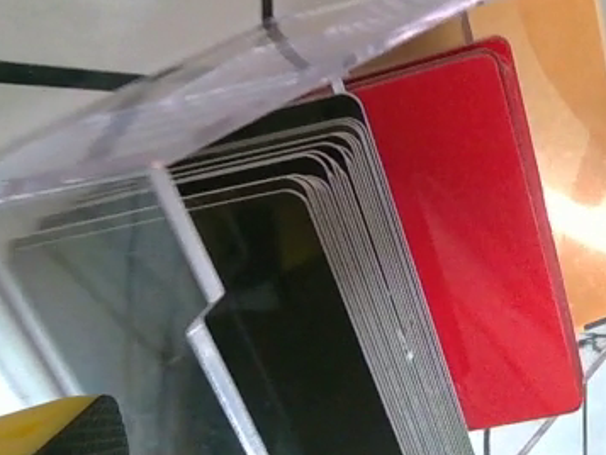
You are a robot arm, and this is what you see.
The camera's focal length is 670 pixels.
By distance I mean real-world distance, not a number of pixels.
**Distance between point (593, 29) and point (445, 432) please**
9.0 centimeters

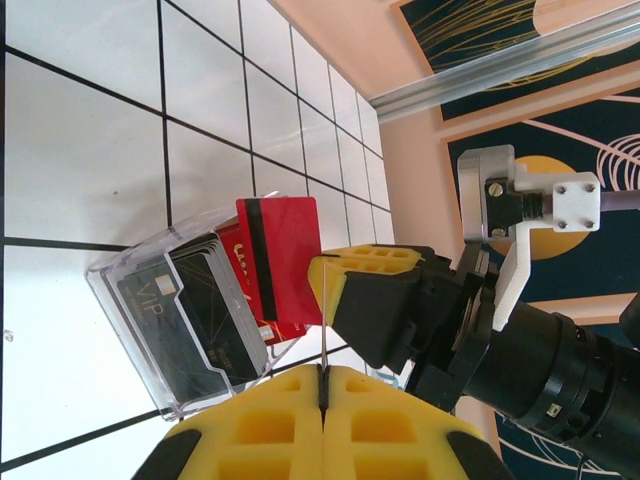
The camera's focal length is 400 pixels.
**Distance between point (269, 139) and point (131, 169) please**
17.6 centimeters

